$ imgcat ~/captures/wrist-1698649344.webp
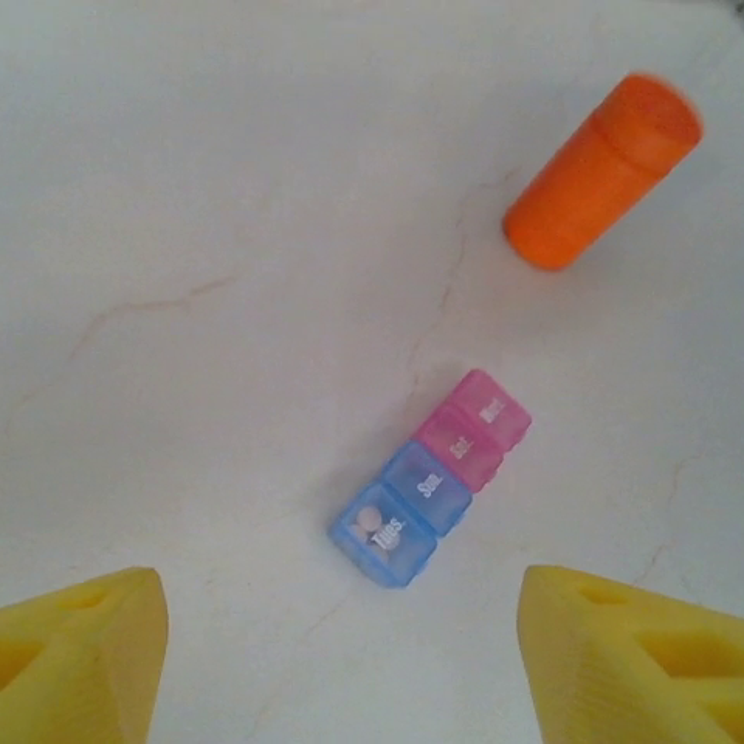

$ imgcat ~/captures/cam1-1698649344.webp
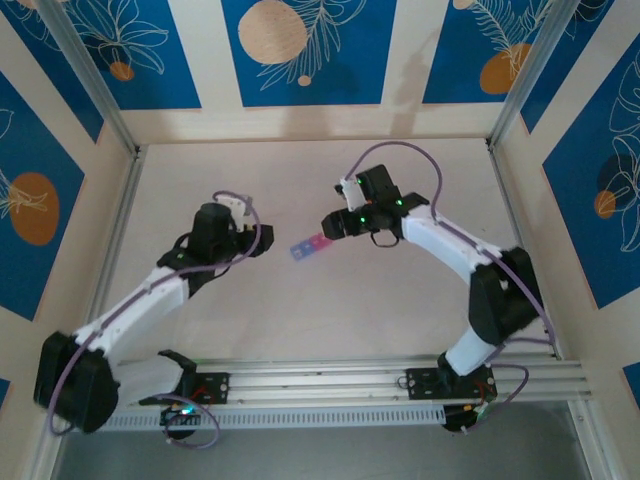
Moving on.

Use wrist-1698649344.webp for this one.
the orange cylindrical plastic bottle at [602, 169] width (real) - 5.1 cm
